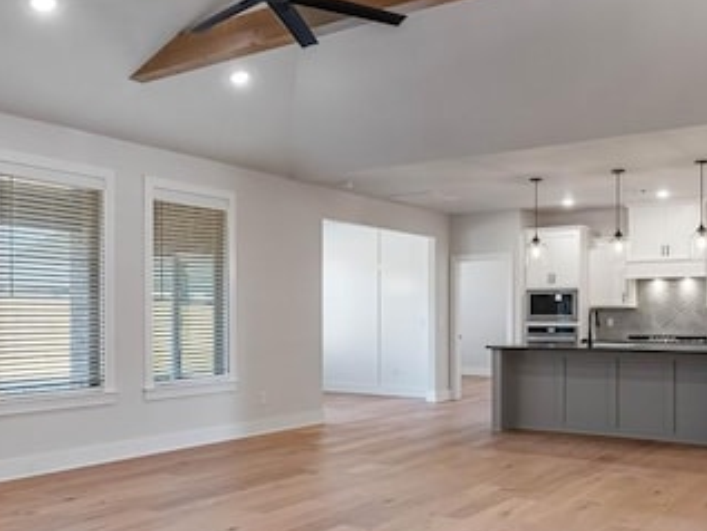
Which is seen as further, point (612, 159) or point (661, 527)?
point (612, 159)

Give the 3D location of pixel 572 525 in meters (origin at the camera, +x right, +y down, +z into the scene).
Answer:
(1.23, 1.46, 3.96)

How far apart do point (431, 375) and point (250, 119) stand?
5.06m

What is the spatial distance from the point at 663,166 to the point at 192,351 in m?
4.85

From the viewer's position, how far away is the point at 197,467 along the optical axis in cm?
587

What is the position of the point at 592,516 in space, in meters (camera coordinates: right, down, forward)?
(1.41, 1.48, 4.13)

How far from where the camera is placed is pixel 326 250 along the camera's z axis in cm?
1207

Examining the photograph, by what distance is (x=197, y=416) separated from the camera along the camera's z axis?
7.03 m

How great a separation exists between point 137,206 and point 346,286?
18.1 feet

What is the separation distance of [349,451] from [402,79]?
3155 millimetres

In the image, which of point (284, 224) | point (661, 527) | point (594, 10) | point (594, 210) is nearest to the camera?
point (661, 527)

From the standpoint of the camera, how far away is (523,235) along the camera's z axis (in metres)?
9.99

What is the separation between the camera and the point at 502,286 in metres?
13.9

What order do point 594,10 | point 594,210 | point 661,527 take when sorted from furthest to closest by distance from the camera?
point 594,210, point 594,10, point 661,527

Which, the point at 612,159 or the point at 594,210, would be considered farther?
the point at 594,210

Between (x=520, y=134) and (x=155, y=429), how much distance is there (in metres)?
4.07

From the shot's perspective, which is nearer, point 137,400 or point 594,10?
point 594,10

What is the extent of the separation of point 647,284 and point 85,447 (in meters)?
6.89

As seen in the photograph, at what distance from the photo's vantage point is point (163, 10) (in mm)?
5193

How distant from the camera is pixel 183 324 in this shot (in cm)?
703

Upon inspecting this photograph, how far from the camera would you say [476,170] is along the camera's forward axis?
7432mm

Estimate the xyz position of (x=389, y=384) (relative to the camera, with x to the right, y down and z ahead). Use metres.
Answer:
(0.56, 1.82, 11.10)

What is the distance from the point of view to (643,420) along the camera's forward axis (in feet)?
21.8
